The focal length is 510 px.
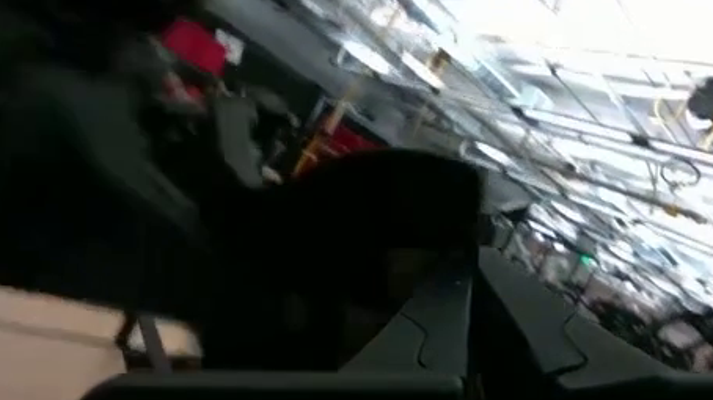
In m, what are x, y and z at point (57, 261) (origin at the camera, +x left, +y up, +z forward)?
(0.073, -0.015, 0.133)

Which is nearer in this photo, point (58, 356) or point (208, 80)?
point (58, 356)

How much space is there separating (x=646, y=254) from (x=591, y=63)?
6.221 feet

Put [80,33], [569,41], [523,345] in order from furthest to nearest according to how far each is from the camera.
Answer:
[569,41] → [80,33] → [523,345]

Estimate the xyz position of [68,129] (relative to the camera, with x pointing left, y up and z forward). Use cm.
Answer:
(6.7, 1.7, 12.5)

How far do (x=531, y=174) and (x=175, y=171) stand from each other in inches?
203.43

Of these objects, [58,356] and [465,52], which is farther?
[465,52]

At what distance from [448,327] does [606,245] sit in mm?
5189

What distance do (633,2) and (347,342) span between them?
365.3 cm

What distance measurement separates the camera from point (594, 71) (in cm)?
390.0

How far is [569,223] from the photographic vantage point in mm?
4844

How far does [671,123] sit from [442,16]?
2.132 m

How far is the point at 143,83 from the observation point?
0.179 m

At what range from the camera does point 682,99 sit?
11.600 feet

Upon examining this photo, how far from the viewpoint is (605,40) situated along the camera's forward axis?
351.8 centimetres

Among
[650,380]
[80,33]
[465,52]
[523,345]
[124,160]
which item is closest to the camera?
[650,380]

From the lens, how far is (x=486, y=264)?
9.3 cm

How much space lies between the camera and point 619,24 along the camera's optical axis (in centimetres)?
326.7

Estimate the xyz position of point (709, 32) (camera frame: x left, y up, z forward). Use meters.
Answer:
(-2.200, 1.049, 2.868)

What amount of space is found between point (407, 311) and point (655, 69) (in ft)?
13.619

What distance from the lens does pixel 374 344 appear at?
2.60 inches

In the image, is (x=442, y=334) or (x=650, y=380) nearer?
(x=650, y=380)

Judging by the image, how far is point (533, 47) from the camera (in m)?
4.148
